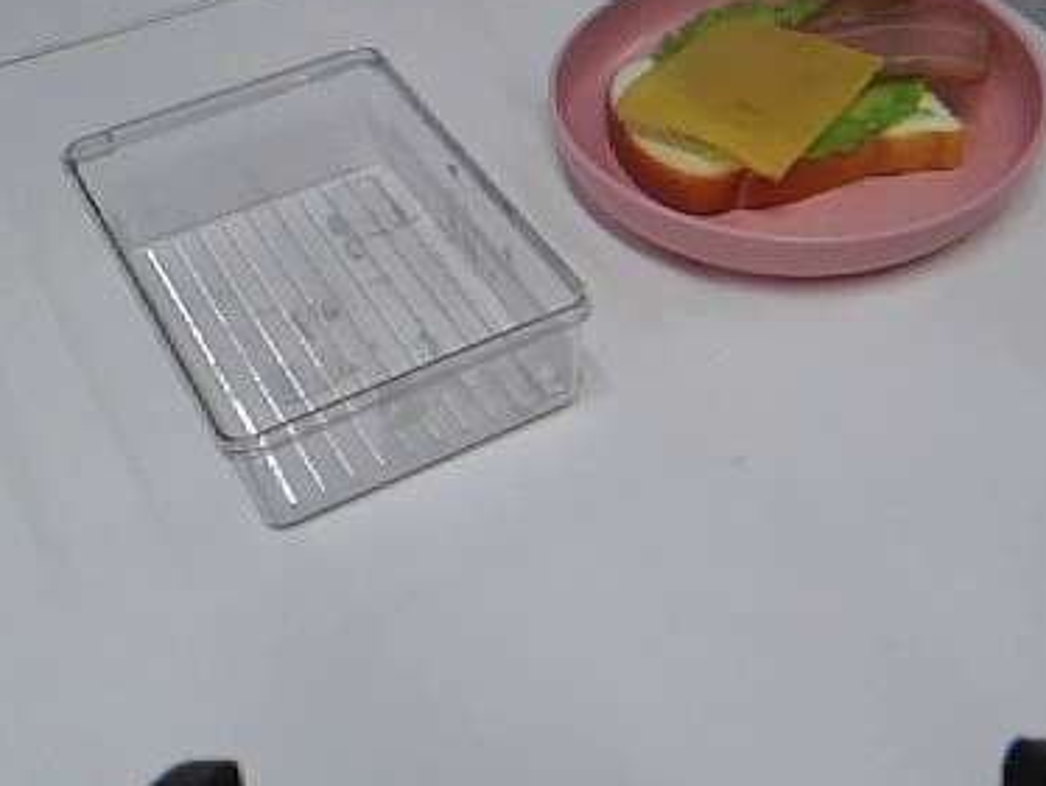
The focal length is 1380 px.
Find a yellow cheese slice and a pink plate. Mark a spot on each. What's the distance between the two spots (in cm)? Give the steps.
Yellow cheese slice: at (750, 90), depth ≈ 57.7 cm
Pink plate: at (882, 222), depth ≈ 56.3 cm
Gap in the image plane ≈ 7.8 cm
Depth gap = 57.7 - 56.3 = 1.4 cm
Distance = √(gap in the image plane² + depth gap²) = √(7.8² + 1.4²) = 7.9 cm
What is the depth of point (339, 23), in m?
0.682
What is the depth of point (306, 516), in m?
0.471
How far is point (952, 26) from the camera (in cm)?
61.6
